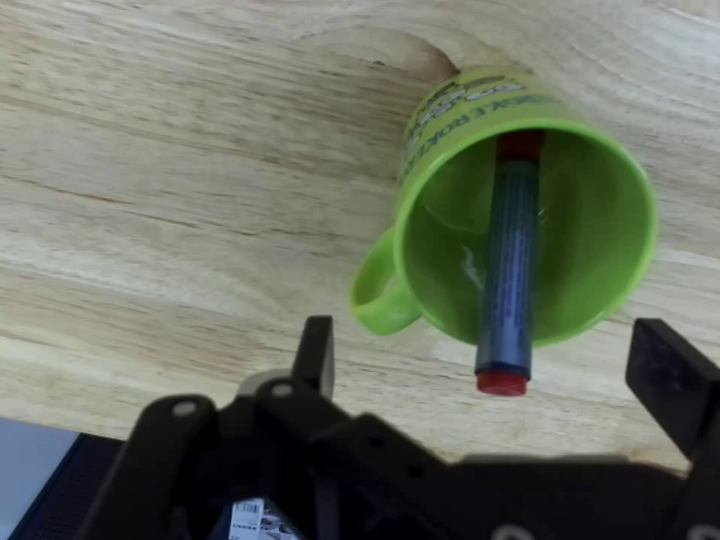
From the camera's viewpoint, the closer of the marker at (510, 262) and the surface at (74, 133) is the marker at (510, 262).
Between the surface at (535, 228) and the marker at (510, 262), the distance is 2.0 centimetres.
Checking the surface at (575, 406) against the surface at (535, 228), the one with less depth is the surface at (535, 228).
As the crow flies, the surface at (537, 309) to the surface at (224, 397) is 21.7 centimetres.
